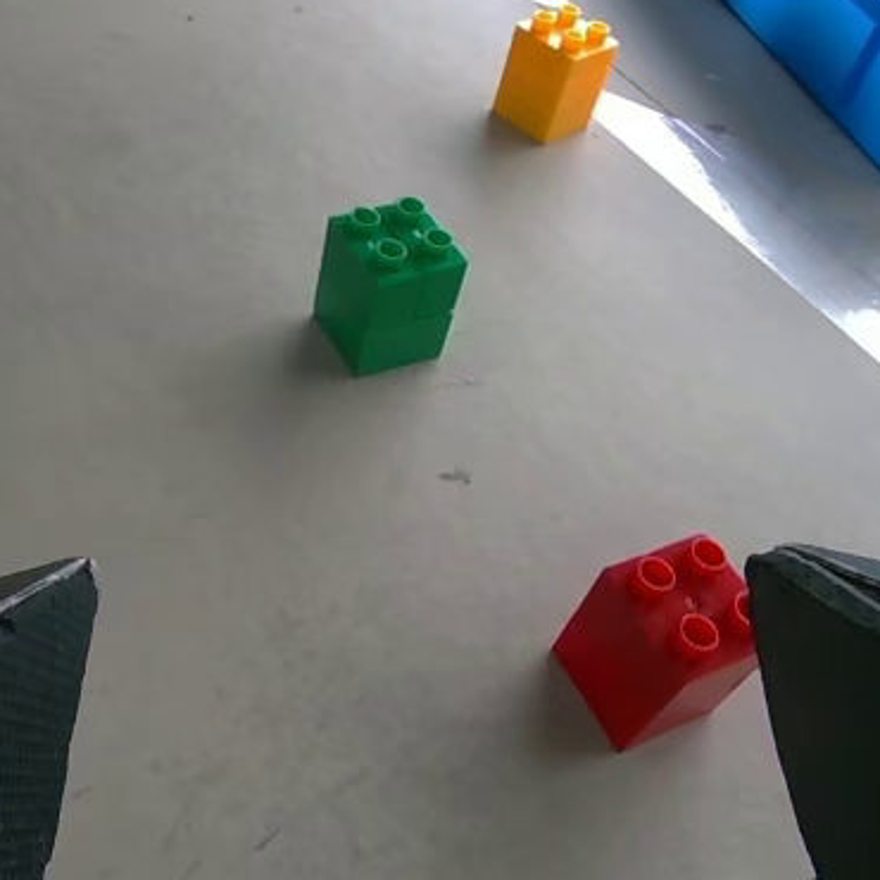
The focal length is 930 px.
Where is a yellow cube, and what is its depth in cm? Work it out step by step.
Position in the image: (550, 72)
Edge pixels: (537, 142), (575, 4)
Size in the image = √((575 − 537)² + (142 − 4)²) = 143 px
Actual size ≈ 5.1 cm
Depth = focal length × actual size ÷ size in the image = 930 × 5.1 ÷ 143 = 33.2 cm
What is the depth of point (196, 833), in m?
0.188
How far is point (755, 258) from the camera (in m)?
0.335
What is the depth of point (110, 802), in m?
0.190
